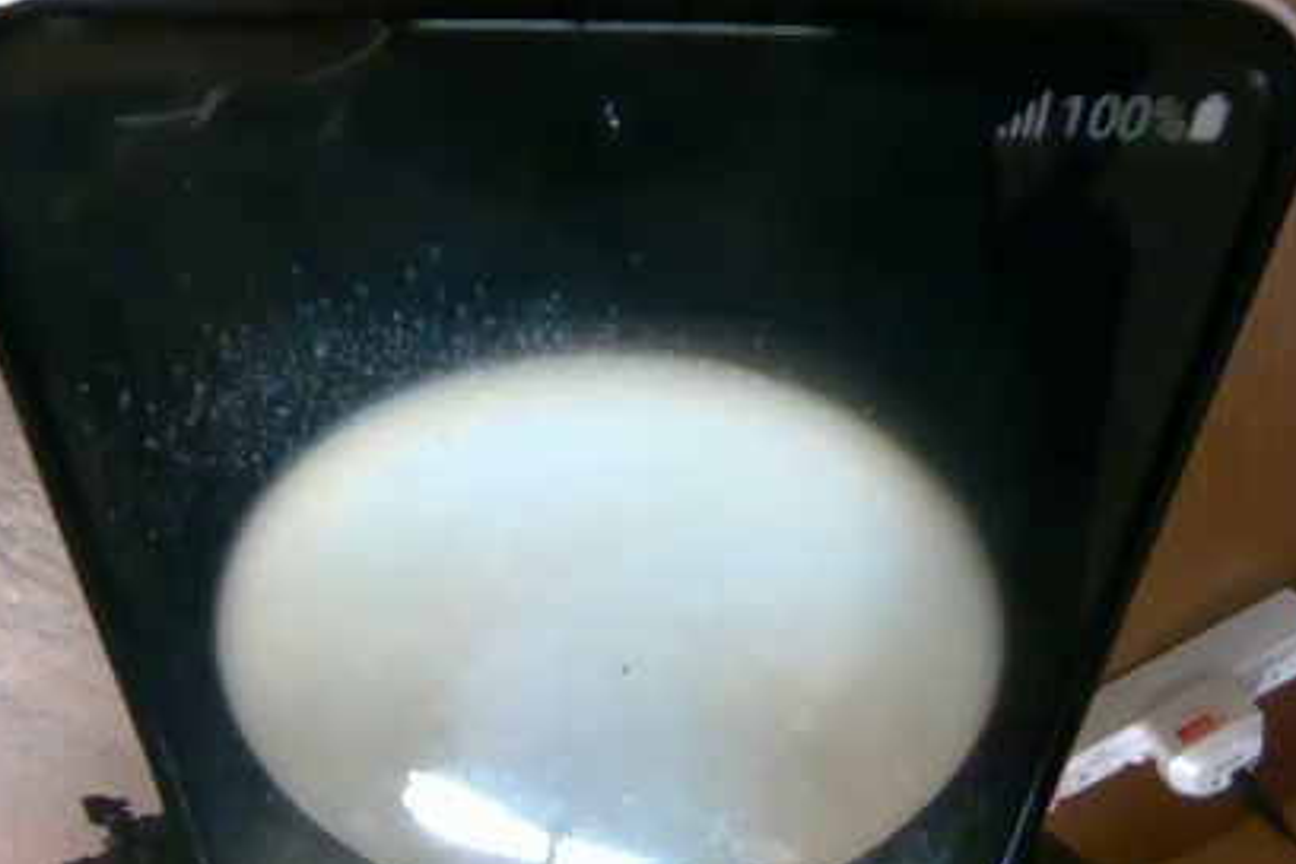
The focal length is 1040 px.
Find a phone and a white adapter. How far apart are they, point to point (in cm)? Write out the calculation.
Phone: pixel (471, 230), depth ≈ 6.1 cm
White adapter: pixel (1176, 716), depth ≈ 49.6 cm
Difference in the image plane ≈ 29.9 cm
Depth difference = 49.6 - 6.1 = 43.5 cm
Distance = sqrt(difference in the image plane^2 + depth difference^2) = sqrt(29.9^2 + 43.5^2) = 52.8 cm
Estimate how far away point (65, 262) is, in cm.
6.1
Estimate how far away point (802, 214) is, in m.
0.060
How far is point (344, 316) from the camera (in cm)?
6.3
